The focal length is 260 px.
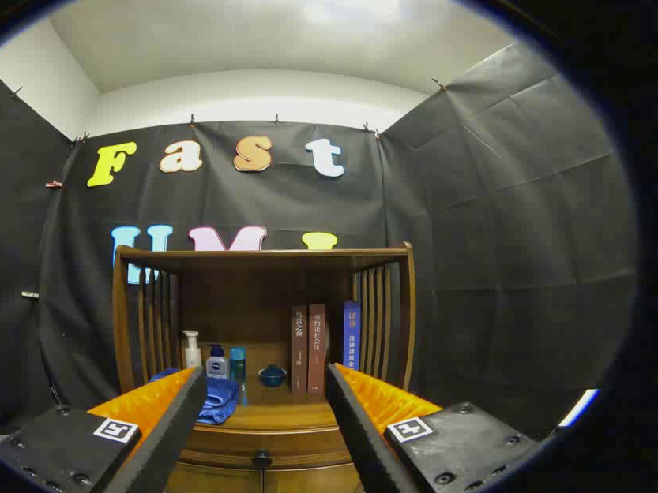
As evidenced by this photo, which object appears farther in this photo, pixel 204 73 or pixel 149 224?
pixel 204 73

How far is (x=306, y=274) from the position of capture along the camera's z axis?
77.0 cm

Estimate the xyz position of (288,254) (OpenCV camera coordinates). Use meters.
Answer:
(-0.065, 0.015, 0.419)

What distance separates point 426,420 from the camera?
0.069 metres

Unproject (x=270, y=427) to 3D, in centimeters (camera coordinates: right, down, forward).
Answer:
(-8.4, 38.7, 36.1)

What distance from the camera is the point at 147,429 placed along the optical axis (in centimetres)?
5.3

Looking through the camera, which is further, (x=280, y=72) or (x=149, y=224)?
(x=280, y=72)

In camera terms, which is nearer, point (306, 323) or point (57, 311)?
point (306, 323)

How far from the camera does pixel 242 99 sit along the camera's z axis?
148.8cm

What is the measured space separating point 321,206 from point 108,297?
113.3 cm

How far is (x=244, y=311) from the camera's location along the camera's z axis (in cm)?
70.1

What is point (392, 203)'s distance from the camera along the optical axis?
4.316ft

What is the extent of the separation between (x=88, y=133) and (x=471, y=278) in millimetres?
2416

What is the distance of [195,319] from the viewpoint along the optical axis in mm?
661

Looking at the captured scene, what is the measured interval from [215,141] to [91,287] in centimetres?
110.4

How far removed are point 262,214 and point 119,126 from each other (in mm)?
1332

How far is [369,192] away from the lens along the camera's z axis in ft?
4.364
